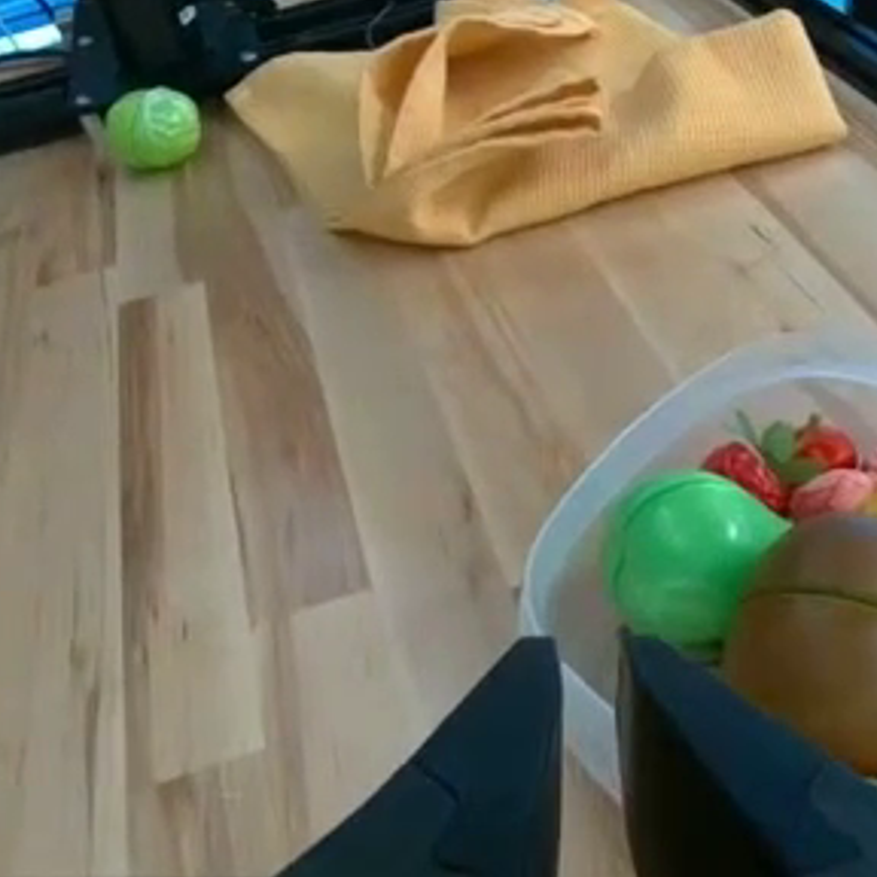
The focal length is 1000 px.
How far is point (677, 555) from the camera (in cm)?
27.4
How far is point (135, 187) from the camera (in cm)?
58.1
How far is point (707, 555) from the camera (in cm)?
27.2
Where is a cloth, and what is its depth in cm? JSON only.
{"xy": [549, 95], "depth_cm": 46.2}
